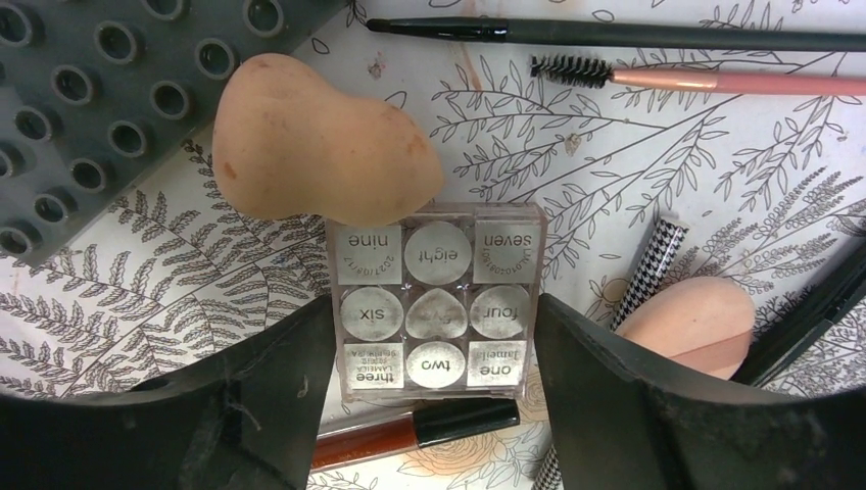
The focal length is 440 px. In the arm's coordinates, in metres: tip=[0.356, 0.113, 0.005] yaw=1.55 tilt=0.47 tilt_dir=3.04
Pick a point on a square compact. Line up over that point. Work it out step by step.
Square compact: pixel (437, 273)
Spot straight below the gripper: (434, 304)
Offset right in the image ≈ 0.001 m
Offset up in the image ≈ 0.020 m
Image right, in the arm's axes = (cos(yaw), sin(yaw)) = (cos(1.55), sin(1.55)) = (0.021, 1.000)
Image up, in the arm's axes = (-sin(yaw), cos(yaw)) = (-1.000, 0.021)
Move = offset right * image right + offset up * image up = 0.001 * (0.021, 1.000) + 0.020 * (-1.000, 0.021) = (-0.020, 0.001) m
Target = tip + move = (0.356, 0.113) + (-0.020, 0.001) = (0.336, 0.114) m
Length of the move = sqrt((-0.020)^2 + 0.001^2) = 0.02002 m
Lined up to begin with (within 0.02 m)? 0.02002 >= 0.02, so no
